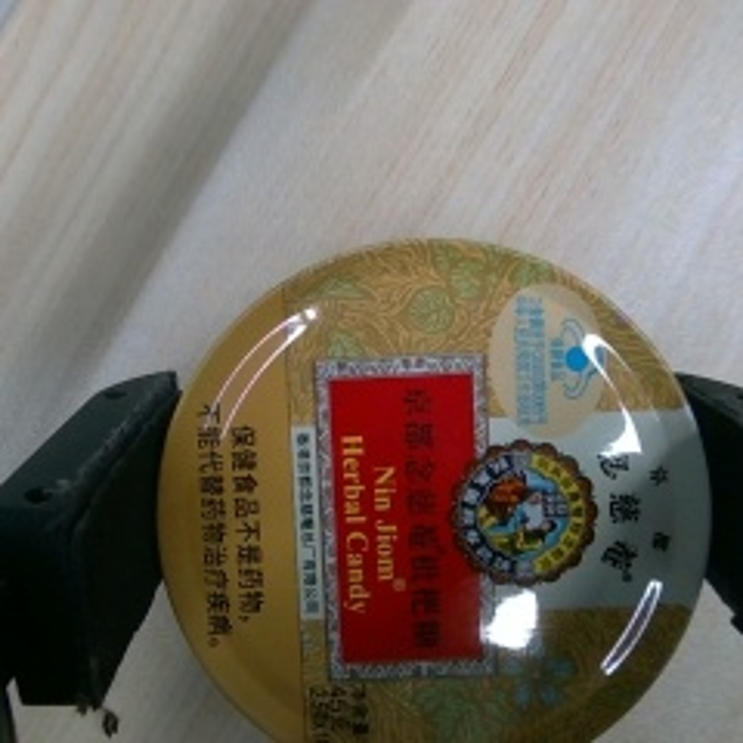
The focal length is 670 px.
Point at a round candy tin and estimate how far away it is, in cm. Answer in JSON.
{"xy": [431, 518], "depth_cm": 8.8}
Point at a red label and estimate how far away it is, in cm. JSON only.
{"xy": [400, 416], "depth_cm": 7.5}
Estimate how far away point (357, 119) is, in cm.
11.4
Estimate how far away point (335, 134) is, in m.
0.11
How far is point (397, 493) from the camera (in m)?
0.09
